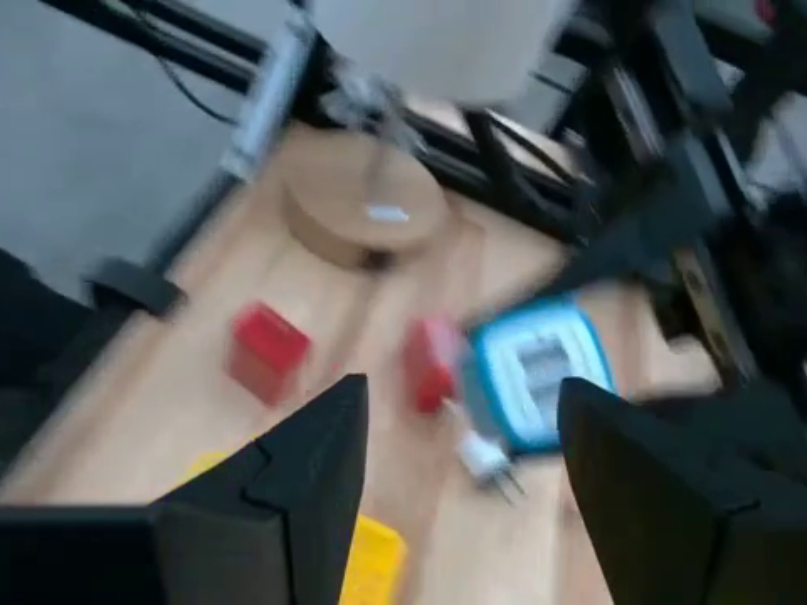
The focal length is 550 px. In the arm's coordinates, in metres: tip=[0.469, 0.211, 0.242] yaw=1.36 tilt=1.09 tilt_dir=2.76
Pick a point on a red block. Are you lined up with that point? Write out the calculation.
Red block: pixel (269, 343)
Where the gripper would land if lowered vertically: below the image
Gap right in the image ≈ -0.040 m
Gap up in the image ≈ 0.139 m
Image right, in the arm's axes = (cos(yaw), sin(yaw)) = (cos(1.36), sin(1.36)) = (0.209, 0.978)
Image up, in the arm's axes = (-sin(yaw), cos(yaw)) = (-0.978, 0.209)
Move = gap right * image right + gap up * image up = -0.040 * (0.209, 0.978) + 0.139 * (-0.978, 0.209) = (-0.144, -0.010) m
Target = tip + move = (0.469, 0.211) + (-0.144, -0.010) = (0.325, 0.201) m
Distance to move = sqrt((-0.144)^2 + (-0.010)^2) = 0.144 m
Lined up (within 0.02 m)? 0.144 >= 0.02, so no
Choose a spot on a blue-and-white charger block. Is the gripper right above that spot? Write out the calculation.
Blue-and-white charger block: pixel (535, 347)
Where the gripper would land if lowered vertically: below the image
Gap right in the image ≈ 0.027 m
Gap up in the image ≈ 0.028 m
Image right, in the arm's axes = (cos(yaw), sin(yaw)) = (cos(1.36), sin(1.36)) = (0.209, 0.978)
Image up, in the arm's axes = (-sin(yaw), cos(yaw)) = (-0.978, 0.209)
Move = gap right * image right + gap up * image up = 0.027 * (0.209, 0.978) + 0.028 * (-0.978, 0.209) = (-0.022, 0.032) m
Target = tip + move = (0.469, 0.211) + (-0.022, 0.032) = (0.447, 0.243) m
Distance to move = sqrt((-0.022)^2 + 0.032^2) = 0.039 m
Lined up (within 0.02 m)? 0.039 >= 0.02, so no
